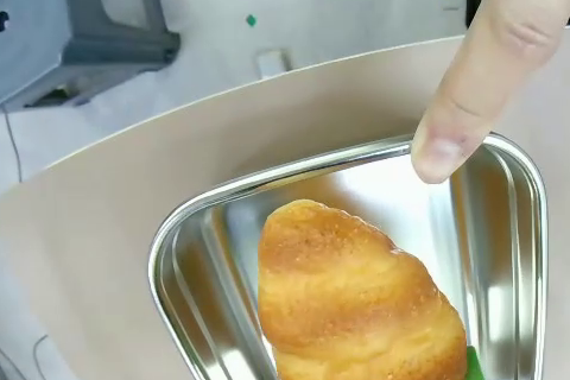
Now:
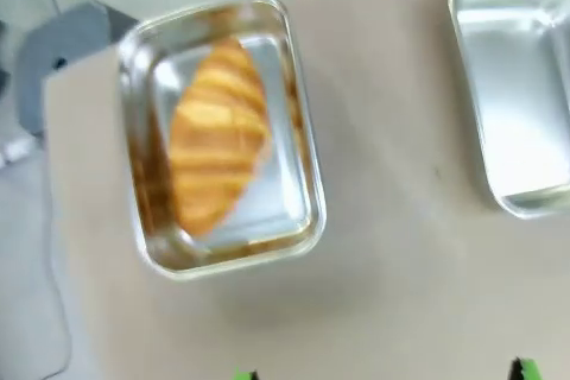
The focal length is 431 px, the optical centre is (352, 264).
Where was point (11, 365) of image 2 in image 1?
[4, 331]
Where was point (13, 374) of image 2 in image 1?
[9, 339]
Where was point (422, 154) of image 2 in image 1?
out of view
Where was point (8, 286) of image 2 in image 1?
out of view
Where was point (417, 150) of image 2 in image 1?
out of view
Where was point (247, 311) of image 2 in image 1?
out of view
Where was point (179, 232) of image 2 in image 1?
out of view
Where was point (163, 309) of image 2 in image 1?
out of view
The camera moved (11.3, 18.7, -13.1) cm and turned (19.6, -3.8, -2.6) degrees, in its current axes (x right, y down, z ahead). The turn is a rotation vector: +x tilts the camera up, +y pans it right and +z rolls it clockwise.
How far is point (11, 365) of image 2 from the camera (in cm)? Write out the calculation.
In image 1: (4, 331)
Lens distortion: too large to triangulate
Depth by eye ≈ 120.2 cm
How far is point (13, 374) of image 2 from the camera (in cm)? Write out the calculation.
In image 1: (9, 339)
Lens distortion: too large to triangulate
Depth by eye ≈ 120.8 cm
